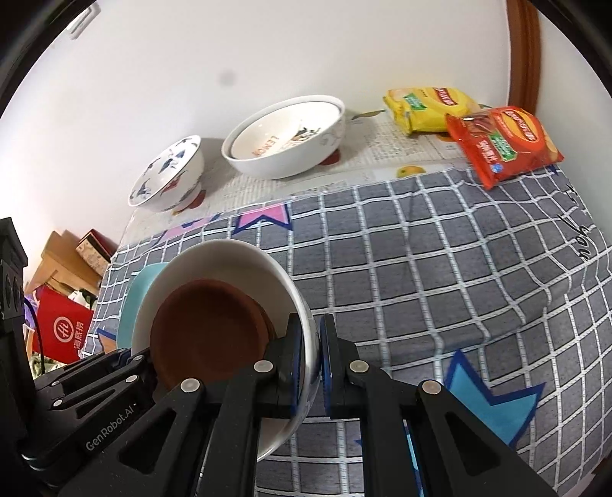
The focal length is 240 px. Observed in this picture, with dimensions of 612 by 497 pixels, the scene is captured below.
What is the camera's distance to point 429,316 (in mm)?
182

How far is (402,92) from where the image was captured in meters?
0.291

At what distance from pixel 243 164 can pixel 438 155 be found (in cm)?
27.3

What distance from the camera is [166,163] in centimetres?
40.4

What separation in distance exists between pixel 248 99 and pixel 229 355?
42.8cm

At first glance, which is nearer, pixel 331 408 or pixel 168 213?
pixel 331 408

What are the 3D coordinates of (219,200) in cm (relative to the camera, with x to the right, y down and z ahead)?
(-14.9, -9.8, 35.8)

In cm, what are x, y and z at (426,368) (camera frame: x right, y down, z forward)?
(9.4, 8.8, 16.1)

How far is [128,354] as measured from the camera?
111 mm

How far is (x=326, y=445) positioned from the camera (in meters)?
0.151

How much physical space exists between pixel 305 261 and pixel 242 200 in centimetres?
16.1

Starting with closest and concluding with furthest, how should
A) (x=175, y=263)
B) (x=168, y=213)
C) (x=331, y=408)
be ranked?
(x=331, y=408)
(x=175, y=263)
(x=168, y=213)

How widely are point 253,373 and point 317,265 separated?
17.3 cm

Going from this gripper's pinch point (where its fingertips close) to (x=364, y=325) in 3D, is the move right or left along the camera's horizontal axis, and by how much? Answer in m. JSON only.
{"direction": "right", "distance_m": 0.046}

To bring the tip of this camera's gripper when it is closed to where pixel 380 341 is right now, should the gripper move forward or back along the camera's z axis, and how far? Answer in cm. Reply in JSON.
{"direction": "forward", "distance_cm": 5.1}

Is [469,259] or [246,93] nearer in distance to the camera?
[469,259]

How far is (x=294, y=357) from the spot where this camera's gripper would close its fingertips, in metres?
0.045

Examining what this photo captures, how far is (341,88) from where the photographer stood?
13.69 inches

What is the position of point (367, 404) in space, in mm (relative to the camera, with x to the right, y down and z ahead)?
(17, 43, 60)

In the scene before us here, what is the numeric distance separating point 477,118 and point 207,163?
1.668ft

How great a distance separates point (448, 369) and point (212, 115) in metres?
0.527

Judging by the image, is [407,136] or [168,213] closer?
[407,136]

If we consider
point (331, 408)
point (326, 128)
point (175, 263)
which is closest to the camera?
point (331, 408)

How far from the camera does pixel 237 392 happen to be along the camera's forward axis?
6.4cm

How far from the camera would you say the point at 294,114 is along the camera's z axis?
0.364 metres

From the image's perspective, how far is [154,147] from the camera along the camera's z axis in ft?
1.293

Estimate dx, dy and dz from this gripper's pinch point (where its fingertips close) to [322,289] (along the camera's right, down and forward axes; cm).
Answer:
(1.1, -0.8, 9.8)
